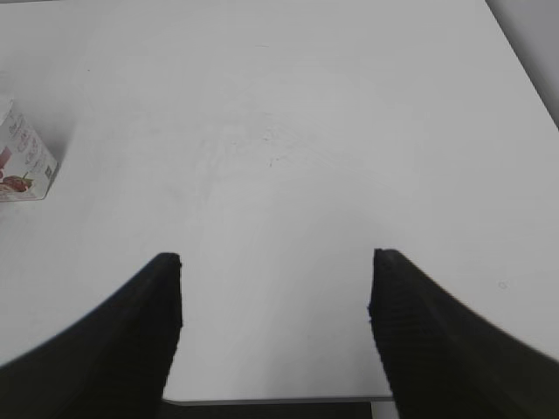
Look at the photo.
How far do I need to slide sideways to line up with the bottle @ (22,161)?
left by 233 millimeters
Ignoring left-right and up-down, how far ahead of the fingers along the approach axis is the bottle @ (22,161)?
287 millimeters
